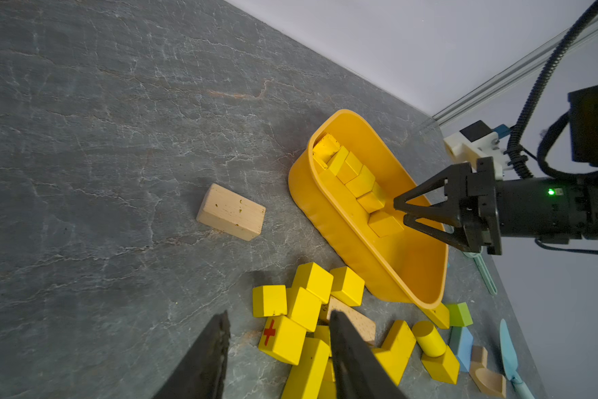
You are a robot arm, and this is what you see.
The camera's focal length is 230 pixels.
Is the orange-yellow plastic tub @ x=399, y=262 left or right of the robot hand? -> right
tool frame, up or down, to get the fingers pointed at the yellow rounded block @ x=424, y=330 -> down
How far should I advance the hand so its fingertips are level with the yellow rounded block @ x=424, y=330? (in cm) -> 13.8 cm
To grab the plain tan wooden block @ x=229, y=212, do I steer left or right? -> left
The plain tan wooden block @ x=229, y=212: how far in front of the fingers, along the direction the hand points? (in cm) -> 12.5 cm
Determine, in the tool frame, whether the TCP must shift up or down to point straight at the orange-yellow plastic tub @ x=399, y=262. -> down
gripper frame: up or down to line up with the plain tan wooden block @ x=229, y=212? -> down
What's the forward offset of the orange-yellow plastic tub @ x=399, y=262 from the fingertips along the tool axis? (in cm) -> 21.5 cm
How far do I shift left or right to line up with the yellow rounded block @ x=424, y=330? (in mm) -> right by 204 mm
